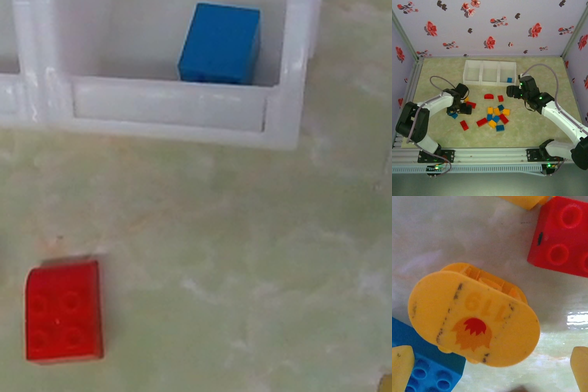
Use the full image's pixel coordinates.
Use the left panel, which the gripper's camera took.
**How far is the red brick located at (x=64, y=310) from where the picture was taken (cm)?**
Looks like 27.4 cm.

**Would a ruler show the red brick located at (x=64, y=310) as wider than 9 cm? (yes/no)**
no

